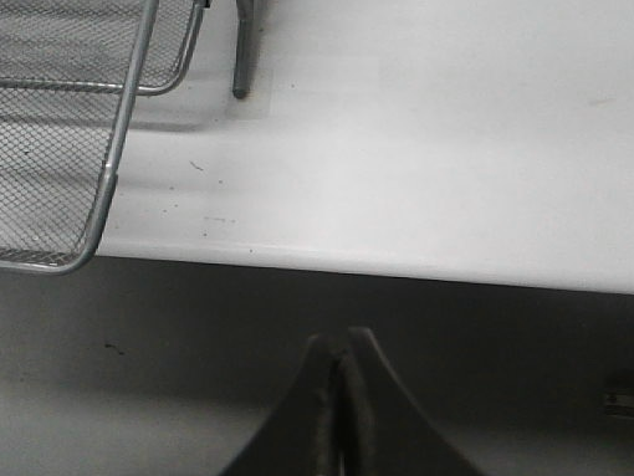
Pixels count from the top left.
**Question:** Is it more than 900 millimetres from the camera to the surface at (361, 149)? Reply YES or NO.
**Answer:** NO.

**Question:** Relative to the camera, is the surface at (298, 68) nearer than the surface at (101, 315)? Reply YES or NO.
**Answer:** YES.

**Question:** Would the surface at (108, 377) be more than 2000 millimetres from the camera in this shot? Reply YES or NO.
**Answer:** NO.

